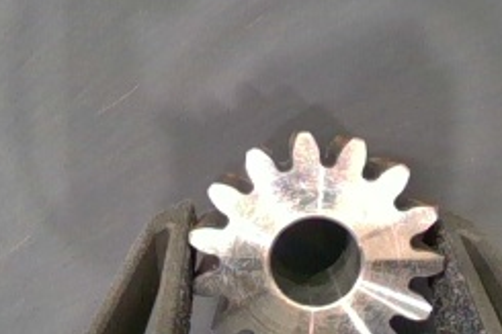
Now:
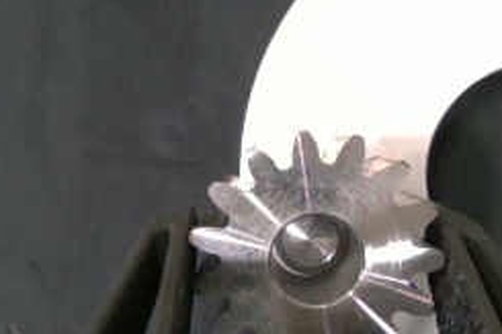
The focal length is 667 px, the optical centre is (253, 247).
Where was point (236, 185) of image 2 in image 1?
moved
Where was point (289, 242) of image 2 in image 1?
moved
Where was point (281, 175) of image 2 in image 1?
moved
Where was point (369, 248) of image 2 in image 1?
moved
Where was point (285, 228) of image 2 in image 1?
moved
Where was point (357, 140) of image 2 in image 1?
moved
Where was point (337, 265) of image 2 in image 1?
moved
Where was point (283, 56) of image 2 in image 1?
out of view
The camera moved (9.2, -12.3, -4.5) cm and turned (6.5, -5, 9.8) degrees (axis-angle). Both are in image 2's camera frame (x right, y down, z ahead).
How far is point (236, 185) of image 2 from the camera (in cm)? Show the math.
Same point in image 1: it moved, so can't triangulate
Depth ≈ 10.9 cm
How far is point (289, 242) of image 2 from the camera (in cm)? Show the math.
Same point in image 1: it moved, so can't triangulate
Depth ≈ 11.1 cm
